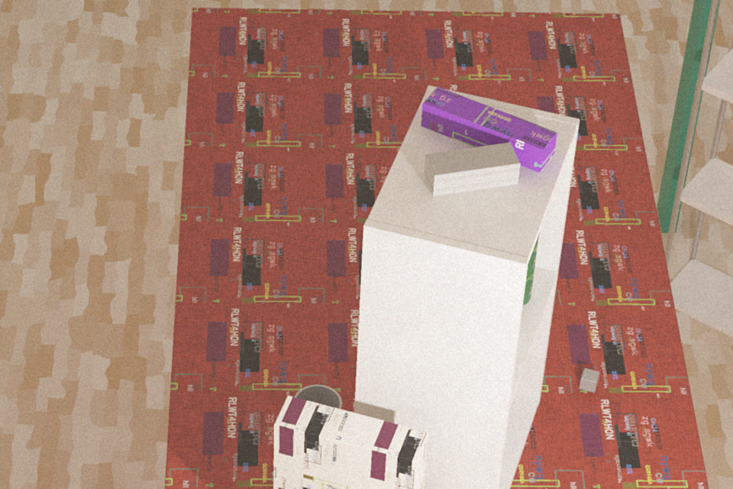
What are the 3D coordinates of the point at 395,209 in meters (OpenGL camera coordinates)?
(0.038, 0.044, -2.657)

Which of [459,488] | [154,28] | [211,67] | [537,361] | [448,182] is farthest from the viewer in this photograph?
[154,28]

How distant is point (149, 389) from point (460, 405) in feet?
5.62

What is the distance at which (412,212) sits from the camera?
265.5 centimetres

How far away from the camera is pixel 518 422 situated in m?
3.13

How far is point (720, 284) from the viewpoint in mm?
4681

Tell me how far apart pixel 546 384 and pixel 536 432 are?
102 mm

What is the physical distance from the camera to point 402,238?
8.620ft

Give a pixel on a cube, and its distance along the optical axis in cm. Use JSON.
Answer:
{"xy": [589, 380], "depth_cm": 318.9}

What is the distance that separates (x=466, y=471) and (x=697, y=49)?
5.953 ft

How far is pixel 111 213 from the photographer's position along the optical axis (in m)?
4.80

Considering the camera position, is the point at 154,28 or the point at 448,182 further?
the point at 154,28

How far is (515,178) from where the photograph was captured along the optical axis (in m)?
2.69

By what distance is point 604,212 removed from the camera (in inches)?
137.91

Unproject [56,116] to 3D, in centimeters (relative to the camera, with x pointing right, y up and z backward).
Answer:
(-75.1, 31.0, -504.3)

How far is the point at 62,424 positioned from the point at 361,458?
1.70 metres

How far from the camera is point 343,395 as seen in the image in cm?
318.0

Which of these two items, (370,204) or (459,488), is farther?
(370,204)
